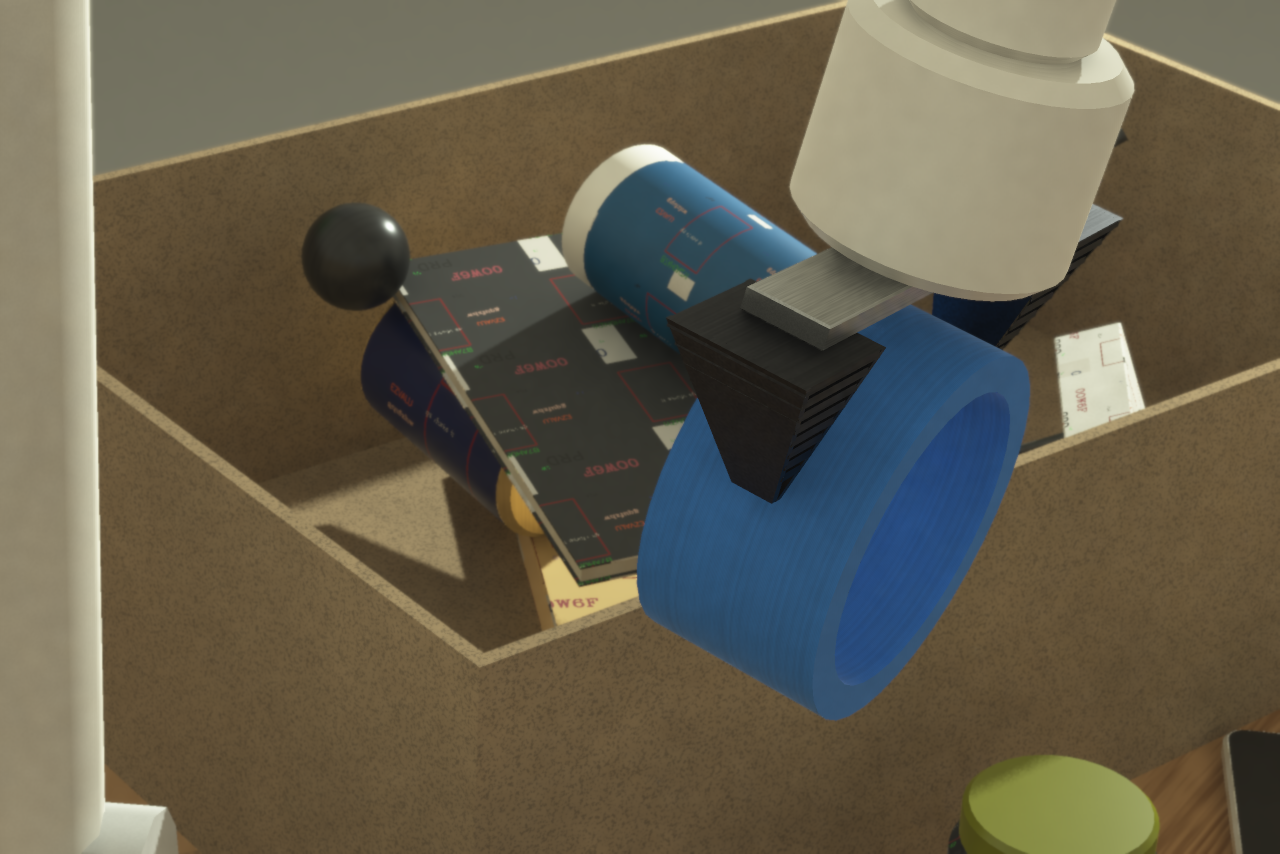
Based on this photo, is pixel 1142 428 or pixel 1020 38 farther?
pixel 1142 428

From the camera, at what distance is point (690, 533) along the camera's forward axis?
25.81 inches

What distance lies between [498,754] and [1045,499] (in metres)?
0.246

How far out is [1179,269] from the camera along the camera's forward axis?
4.755 feet

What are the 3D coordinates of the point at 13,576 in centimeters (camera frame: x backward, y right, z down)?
(-80.3, -17.1, 4.1)

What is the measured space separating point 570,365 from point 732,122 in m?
0.264

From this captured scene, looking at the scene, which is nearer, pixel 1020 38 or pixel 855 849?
pixel 1020 38

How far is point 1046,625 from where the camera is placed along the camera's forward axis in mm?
1096

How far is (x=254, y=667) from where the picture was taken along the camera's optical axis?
1.029m

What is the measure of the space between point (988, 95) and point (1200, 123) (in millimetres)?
833

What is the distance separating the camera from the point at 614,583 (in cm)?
124.4

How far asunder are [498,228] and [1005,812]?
50.2cm

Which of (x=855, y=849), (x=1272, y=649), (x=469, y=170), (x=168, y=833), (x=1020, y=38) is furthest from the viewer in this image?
(x=469, y=170)

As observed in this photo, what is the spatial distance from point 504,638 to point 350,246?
0.582 ft

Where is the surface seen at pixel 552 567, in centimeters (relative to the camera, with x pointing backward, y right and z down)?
(-125.3, -3.7, 6.0)

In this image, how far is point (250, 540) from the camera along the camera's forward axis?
3.303ft

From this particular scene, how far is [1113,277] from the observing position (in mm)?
1486

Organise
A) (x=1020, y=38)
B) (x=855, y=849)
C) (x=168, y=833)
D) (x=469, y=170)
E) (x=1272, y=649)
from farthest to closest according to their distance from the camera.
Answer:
(x=469, y=170)
(x=1272, y=649)
(x=855, y=849)
(x=168, y=833)
(x=1020, y=38)

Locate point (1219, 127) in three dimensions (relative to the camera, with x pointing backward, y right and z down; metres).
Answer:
(-1.405, 0.276, -0.143)

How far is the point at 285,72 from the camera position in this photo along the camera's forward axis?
13.000ft

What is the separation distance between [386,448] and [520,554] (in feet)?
0.376

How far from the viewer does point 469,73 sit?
399.5 centimetres

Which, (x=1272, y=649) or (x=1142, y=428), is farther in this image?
(x=1272, y=649)
